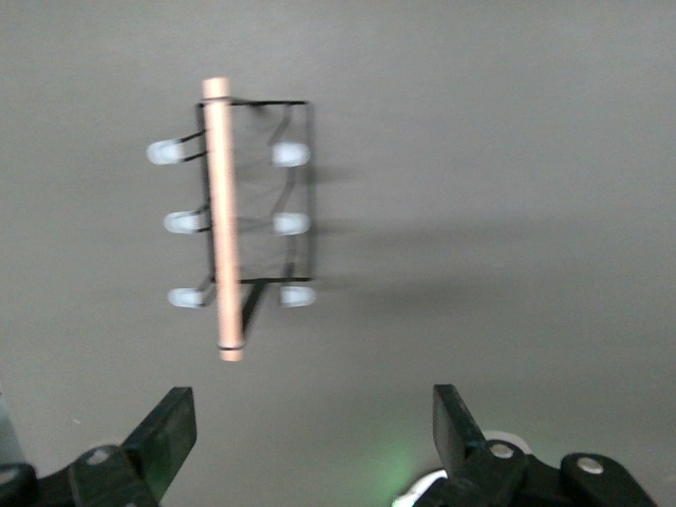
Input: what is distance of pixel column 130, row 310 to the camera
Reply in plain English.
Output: The distance between the lens and pixel column 130, row 310 is 0.558 m.
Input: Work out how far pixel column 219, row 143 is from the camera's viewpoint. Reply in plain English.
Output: From the lens, pixel column 219, row 143 is about 0.325 m away.
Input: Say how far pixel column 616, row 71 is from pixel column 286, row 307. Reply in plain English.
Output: The estimated distance from pixel column 286, row 307 to pixel column 616, row 71 is 0.501 m.
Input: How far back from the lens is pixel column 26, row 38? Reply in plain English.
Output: The distance between the lens and pixel column 26, row 38 is 0.456 m.
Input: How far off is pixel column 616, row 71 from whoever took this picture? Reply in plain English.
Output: The image puts pixel column 616, row 71 at a depth of 0.480 m.
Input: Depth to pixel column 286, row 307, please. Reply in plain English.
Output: In camera coordinates, pixel column 286, row 307 has a depth of 0.563 m.
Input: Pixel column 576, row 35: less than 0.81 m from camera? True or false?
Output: true
